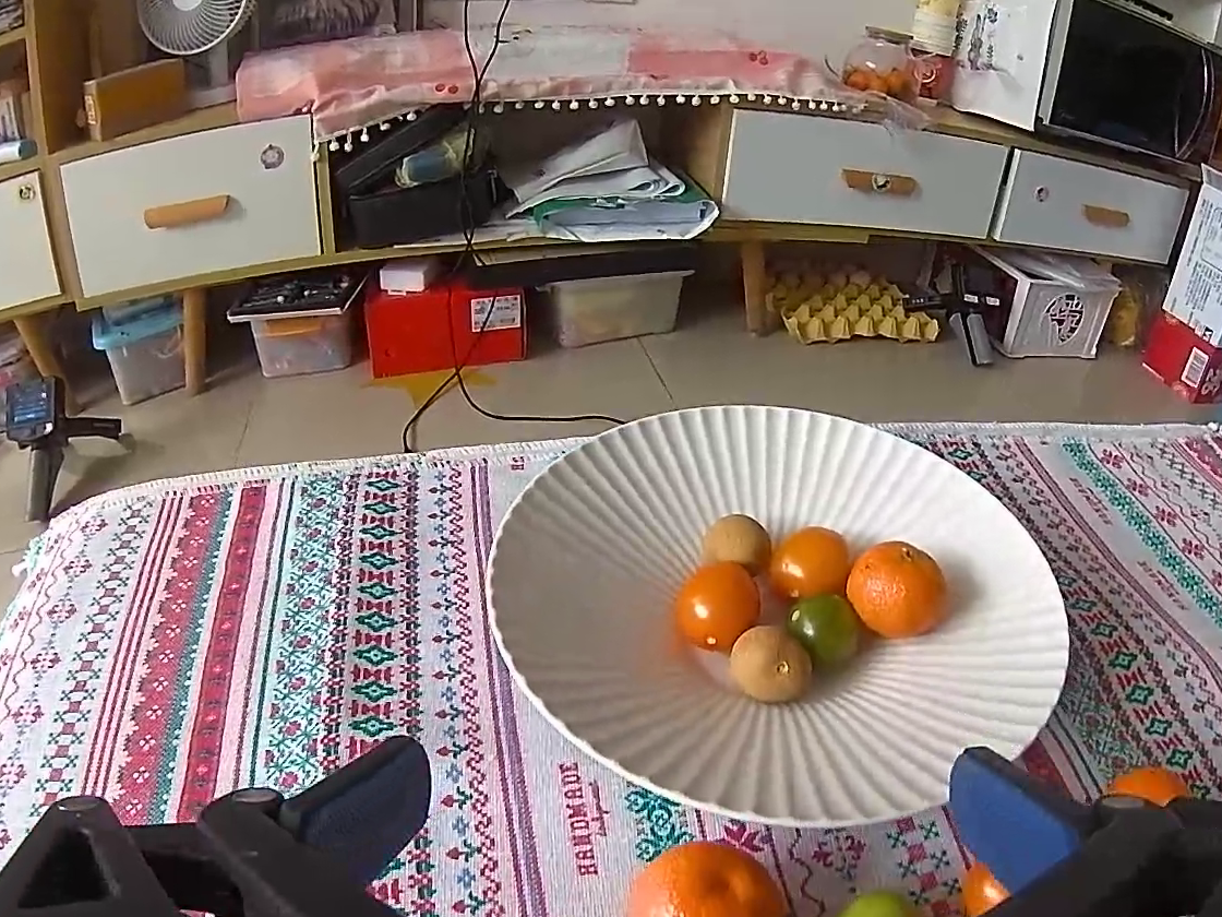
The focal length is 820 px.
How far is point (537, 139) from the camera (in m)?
1.027
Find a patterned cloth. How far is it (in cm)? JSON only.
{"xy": [196, 640], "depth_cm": 28.9}
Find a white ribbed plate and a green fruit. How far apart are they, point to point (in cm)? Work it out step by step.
White ribbed plate: at (596, 546), depth ≈ 31.2 cm
Green fruit: at (821, 624), depth ≈ 28.9 cm
Difference across the image ≈ 8.8 cm
Depth difference = 31.2 - 28.9 = 2.3 cm
Total distance = sqrt(difference across the image^2 + depth difference^2) = sqrt(8.8^2 + 2.3^2) = 9.1 cm
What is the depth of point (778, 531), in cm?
34.3
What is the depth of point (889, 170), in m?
1.081
